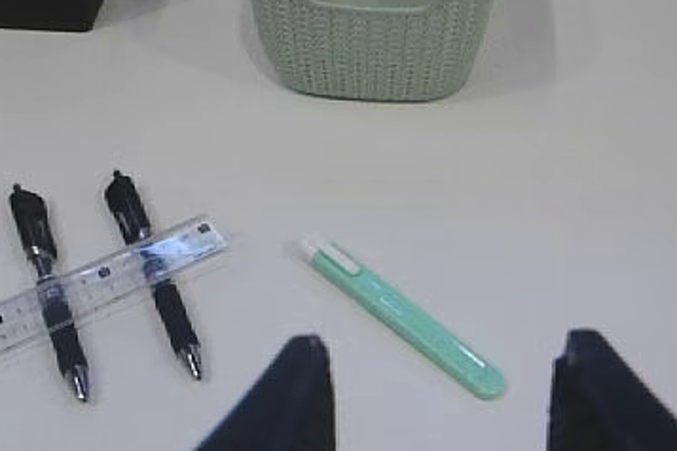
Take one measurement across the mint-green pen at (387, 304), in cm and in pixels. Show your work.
Physical size: about 12.9 cm
Endpoints: (304, 238), (502, 395)
Size in pixels = sqrt((502 - 304)^2 + (395 - 238)^2) = 253 px
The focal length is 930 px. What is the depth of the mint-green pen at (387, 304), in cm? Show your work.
Distance from the camera = focal length * physical size / size in pixels = 930 * 12.9 / 253 = 47.4 cm
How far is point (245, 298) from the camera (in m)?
0.46
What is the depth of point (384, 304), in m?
0.45
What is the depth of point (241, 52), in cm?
61.4
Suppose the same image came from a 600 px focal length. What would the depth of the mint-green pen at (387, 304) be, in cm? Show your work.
Distance from the camera = focal length * physical size / size in pixels = 600 * 12.9 / 253 = 30.6 cm
